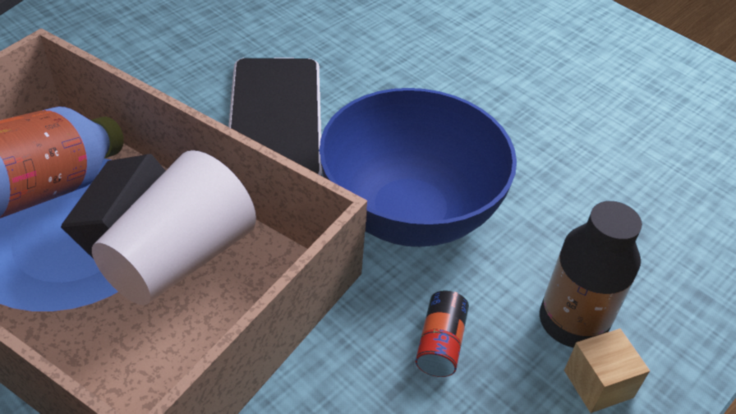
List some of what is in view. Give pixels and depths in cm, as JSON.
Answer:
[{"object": "phone", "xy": [279, 107], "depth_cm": 66.0}, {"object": "battery", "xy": [442, 333], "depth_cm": 49.5}, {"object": "bowl", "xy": [419, 163], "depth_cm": 62.3}, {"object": "cup", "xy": [175, 227], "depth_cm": 46.5}]

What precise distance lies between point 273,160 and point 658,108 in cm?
36.7

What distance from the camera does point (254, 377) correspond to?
1.556 feet

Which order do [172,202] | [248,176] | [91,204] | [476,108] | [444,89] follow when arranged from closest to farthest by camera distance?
[172,202] → [91,204] → [248,176] → [476,108] → [444,89]

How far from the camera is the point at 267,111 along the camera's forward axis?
2.151ft

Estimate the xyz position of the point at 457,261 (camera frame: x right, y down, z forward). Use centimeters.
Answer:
(6.4, 3.9, 56.9)

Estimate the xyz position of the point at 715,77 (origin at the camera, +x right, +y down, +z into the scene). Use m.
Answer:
(0.320, -0.119, 0.734)

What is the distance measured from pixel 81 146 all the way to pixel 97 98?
0.086 m

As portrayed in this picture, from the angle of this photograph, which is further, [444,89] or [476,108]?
[444,89]

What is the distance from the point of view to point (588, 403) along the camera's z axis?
491mm

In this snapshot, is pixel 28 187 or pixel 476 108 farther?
pixel 476 108

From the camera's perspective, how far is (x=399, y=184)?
0.612 m

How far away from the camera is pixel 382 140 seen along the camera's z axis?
0.617 metres

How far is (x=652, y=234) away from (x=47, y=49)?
0.480 meters

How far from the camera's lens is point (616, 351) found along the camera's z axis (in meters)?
0.485

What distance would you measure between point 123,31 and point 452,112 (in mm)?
328

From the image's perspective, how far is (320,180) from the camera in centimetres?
51.1

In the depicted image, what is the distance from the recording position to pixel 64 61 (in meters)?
0.602
